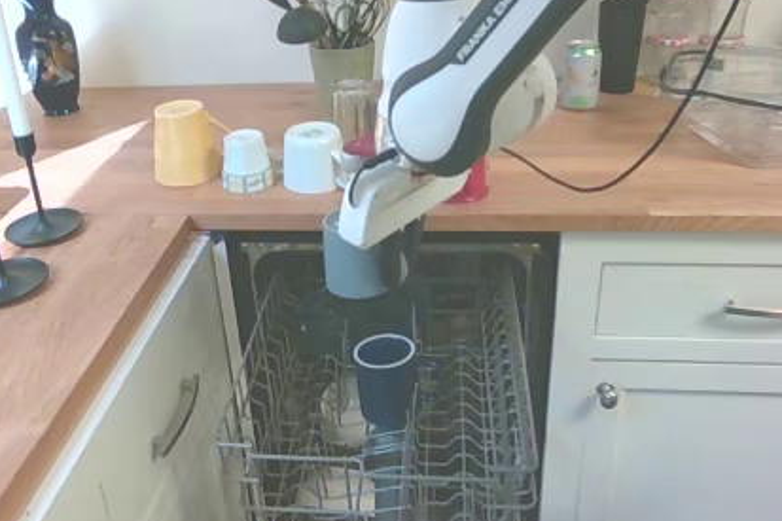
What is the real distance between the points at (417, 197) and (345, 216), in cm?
9.6
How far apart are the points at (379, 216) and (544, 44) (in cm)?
27.6
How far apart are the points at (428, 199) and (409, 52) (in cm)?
19.5
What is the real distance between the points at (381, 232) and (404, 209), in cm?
4.0
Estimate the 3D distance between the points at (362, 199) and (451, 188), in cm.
16.5
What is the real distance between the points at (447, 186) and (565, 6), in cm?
35.4
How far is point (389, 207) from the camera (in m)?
0.790
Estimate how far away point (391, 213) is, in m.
0.797
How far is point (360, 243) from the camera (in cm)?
77.9
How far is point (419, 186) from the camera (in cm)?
82.8
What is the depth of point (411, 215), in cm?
83.2
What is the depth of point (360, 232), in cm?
77.2
